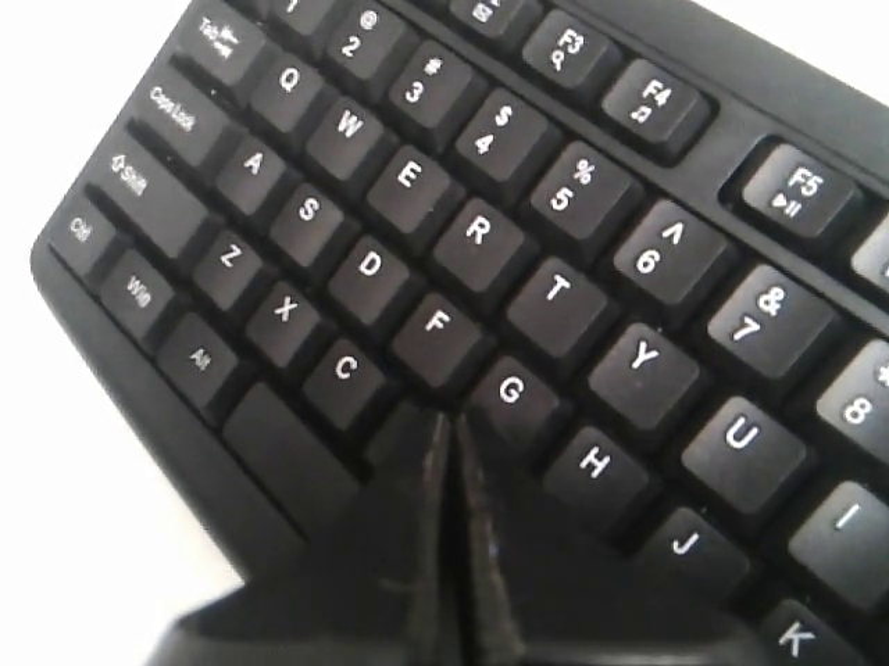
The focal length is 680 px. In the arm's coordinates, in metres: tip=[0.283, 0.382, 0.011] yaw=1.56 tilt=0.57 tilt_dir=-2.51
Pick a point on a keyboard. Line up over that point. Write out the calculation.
Keyboard: pixel (353, 214)
Going straight down, the gripper lands at: (463, 492)
Offset right in the image ≈ -0.027 m
Offset up in the image ≈ 0.055 m
Image right, in the arm's axes = (cos(yaw), sin(yaw)) = (cos(1.56), sin(1.56)) = (0.011, 1.000)
Image up, in the arm's axes = (-sin(yaw), cos(yaw)) = (-1.000, 0.011)
Move = offset right × image right + offset up × image up = -0.027 × (0.011, 1.000) + 0.055 × (-1.000, 0.011) = (-0.055, -0.026) m
New position = tip + move = (0.283, 0.382) + (-0.055, -0.026) = (0.228, 0.356) m
Distance to move = √((-0.055)² + (-0.026)²) = 0.061 m
Lined up before the move (within 0.02 m)? 0.061 ≥ 0.02, so no
